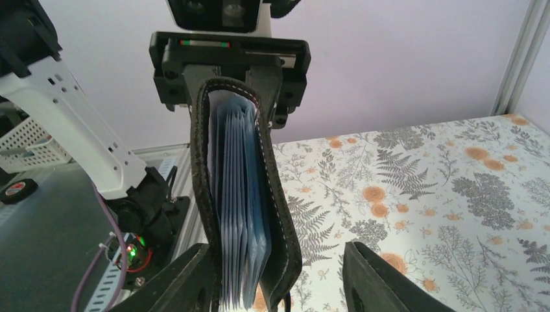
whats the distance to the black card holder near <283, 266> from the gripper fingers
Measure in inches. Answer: 0.4in.
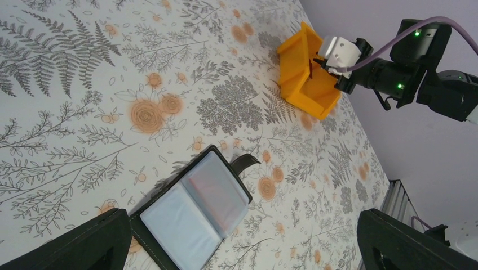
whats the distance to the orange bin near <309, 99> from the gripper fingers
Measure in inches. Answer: 17.3in.
